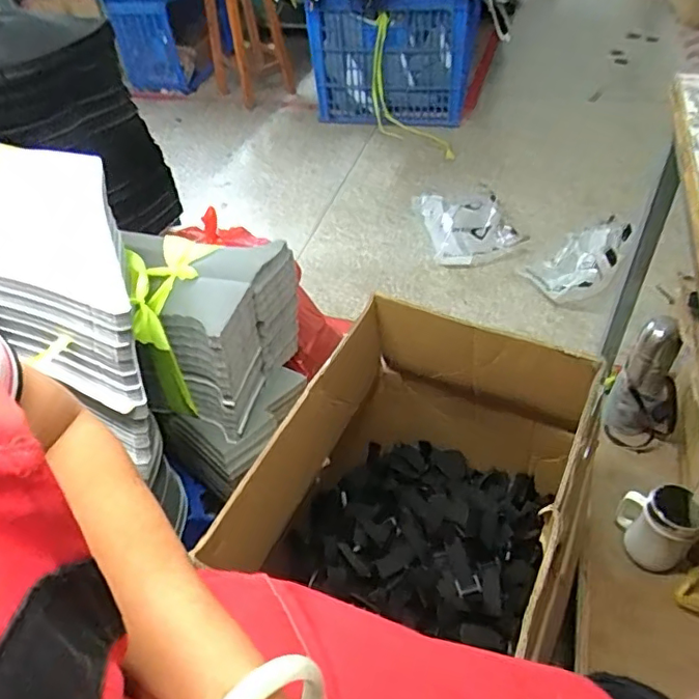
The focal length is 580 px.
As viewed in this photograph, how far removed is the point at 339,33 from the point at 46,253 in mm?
1653

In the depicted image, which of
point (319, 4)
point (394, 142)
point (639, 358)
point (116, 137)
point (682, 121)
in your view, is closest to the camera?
point (682, 121)

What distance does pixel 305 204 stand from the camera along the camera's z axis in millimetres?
2021

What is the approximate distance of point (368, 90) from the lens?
220.8 centimetres

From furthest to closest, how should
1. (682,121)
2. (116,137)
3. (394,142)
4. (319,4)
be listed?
(394,142) → (319,4) → (116,137) → (682,121)

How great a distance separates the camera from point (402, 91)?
7.618 feet

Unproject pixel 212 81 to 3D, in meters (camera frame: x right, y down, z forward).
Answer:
(-0.608, -1.185, 2.551)

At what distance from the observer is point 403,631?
0.371 m

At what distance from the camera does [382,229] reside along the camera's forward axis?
5.924 feet

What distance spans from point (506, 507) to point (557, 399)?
0.202 m

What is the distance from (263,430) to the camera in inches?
35.54

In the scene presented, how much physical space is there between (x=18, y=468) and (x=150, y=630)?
122 mm

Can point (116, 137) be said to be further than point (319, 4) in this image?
No

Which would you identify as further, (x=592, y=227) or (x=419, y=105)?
(x=419, y=105)

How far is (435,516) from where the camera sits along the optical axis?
0.855m

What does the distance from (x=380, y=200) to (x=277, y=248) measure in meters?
1.066

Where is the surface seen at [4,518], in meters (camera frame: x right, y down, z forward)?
(-0.111, 0.054, 0.185)

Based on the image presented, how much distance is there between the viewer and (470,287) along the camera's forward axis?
1.644 m

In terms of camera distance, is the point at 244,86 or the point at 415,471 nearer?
the point at 415,471

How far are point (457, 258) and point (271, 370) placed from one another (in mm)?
891

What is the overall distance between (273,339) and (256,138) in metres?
1.554

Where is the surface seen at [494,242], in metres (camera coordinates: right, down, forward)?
(0.414, -0.308, 1.653)

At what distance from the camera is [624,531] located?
91.5 cm
